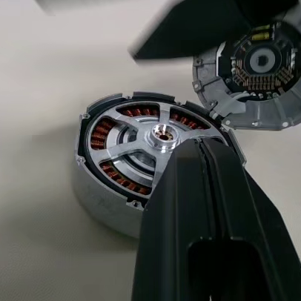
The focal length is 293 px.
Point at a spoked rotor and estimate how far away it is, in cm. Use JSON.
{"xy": [153, 139], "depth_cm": 14.3}
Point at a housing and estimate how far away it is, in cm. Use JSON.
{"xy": [131, 168], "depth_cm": 13.4}
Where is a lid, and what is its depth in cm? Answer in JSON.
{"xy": [270, 68], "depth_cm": 15.0}
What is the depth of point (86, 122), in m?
0.150
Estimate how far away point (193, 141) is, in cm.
9.9
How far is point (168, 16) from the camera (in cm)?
12.2
